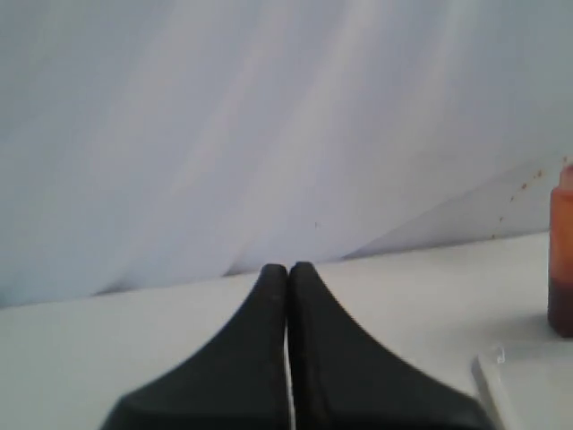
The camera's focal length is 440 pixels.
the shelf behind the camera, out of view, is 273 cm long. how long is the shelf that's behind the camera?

273 cm

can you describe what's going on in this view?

a black gripper points out over a mostly bare white surface, with a plain pale wall behind it. at the right there's a reddish-orange rounded object cut off by the frame, and a flat white item sits in front of it. the picture is a bit blurry.

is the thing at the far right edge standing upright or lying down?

standing upright

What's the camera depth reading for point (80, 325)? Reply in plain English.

24.8 in from the camera.

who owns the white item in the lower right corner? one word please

unknown

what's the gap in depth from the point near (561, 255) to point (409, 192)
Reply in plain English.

The gap is 8.8 in.

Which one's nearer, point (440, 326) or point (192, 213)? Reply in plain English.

point (440, 326)

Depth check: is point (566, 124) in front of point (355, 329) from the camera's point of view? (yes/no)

No.

